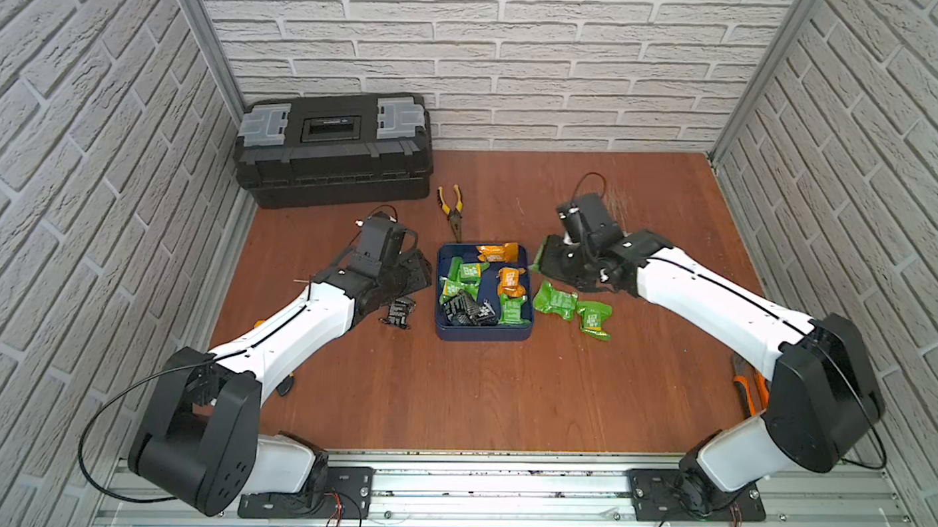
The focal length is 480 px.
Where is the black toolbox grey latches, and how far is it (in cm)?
(290, 150), 98.8 cm
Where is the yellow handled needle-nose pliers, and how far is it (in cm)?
(455, 215), 110.3 cm
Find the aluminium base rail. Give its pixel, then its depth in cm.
(482, 522), 76.0 cm
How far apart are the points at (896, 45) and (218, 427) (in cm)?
104.6
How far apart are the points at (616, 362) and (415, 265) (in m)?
0.428
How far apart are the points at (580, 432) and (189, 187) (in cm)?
86.8
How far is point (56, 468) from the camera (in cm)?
65.6
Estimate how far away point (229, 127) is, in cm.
113.1
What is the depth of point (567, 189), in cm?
116.2
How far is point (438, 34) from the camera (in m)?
1.023
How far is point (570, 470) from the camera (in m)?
0.790
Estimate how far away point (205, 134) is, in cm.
103.1
